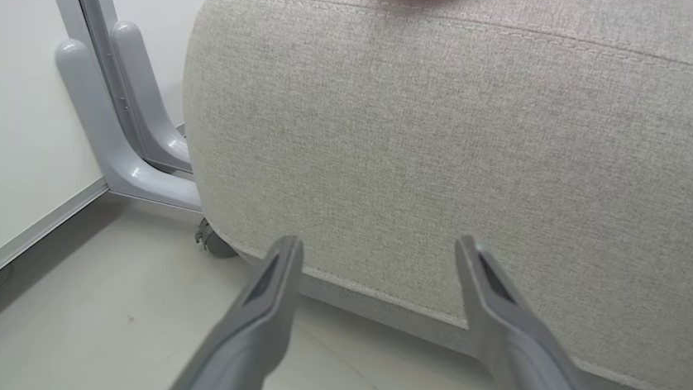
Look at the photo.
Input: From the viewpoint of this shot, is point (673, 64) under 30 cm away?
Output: Yes
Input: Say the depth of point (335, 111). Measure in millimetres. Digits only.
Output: 263
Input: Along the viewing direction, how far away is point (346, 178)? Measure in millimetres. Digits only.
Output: 280
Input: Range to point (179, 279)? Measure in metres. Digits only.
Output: 0.514
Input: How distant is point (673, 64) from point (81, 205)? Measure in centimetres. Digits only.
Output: 59.4
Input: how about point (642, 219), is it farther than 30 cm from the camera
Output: No
